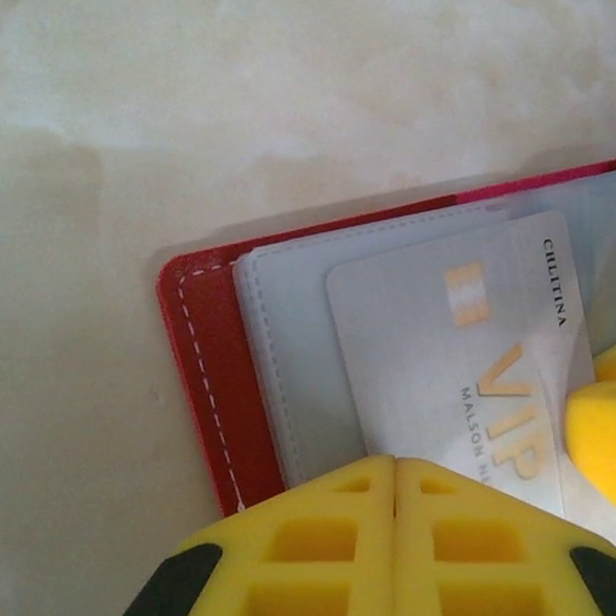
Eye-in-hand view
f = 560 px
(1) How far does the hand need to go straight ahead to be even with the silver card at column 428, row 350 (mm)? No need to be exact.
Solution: 17 millimeters
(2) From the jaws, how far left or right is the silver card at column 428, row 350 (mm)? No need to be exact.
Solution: 6 millimeters right
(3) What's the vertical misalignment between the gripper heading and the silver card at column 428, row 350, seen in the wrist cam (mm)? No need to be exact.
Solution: 17 millimeters up
